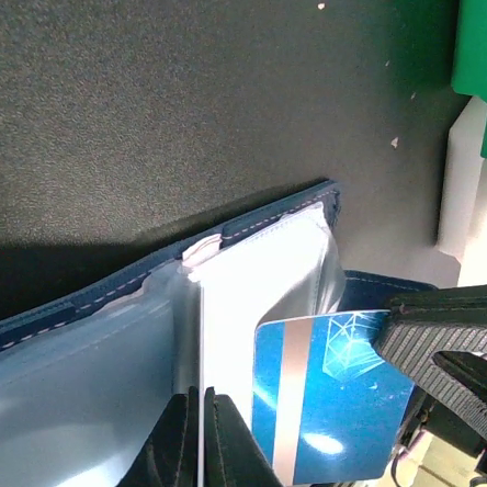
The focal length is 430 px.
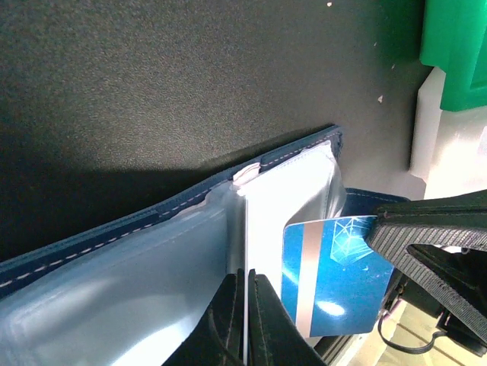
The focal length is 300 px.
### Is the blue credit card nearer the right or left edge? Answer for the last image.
right

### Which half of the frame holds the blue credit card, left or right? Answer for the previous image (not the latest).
right

